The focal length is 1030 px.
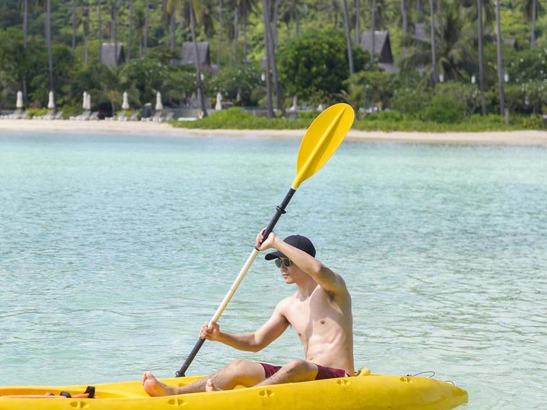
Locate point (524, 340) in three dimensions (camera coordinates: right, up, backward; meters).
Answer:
(2.13, -1.16, -9.08)

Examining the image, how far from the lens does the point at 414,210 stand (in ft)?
63.6

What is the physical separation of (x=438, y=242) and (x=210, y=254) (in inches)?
139

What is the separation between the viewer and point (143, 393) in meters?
5.68

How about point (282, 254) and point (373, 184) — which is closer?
point (282, 254)

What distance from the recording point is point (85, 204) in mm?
19494

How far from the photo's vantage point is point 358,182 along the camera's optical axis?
2530cm

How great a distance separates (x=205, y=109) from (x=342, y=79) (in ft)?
25.9

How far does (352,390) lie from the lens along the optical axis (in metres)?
6.00

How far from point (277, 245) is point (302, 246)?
0.20m

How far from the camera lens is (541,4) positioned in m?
80.3

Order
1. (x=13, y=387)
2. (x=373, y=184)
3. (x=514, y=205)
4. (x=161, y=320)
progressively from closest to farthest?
(x=13, y=387) → (x=161, y=320) → (x=514, y=205) → (x=373, y=184)

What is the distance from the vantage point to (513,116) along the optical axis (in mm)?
49466

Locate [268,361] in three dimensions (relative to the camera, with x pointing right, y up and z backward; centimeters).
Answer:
(-4, -127, -837)

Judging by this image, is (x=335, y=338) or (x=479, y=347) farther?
(x=479, y=347)

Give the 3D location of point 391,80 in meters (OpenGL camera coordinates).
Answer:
(6.11, 6.52, -54.63)

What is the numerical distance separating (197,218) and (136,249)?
3883 mm

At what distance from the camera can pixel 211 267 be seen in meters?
12.6

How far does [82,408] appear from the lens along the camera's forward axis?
17.2 feet

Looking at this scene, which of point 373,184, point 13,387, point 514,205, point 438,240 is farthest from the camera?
point 373,184

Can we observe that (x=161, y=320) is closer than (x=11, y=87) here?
Yes

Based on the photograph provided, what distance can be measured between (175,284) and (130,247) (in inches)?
110

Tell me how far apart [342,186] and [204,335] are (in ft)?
59.9
